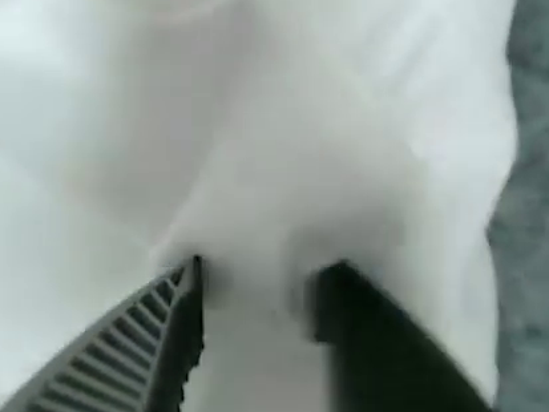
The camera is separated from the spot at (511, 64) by 10.0 cm.
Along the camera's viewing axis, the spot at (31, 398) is 9.9 cm out.
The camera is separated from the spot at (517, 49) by 10.0 cm.
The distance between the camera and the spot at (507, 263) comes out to 10.8 cm.
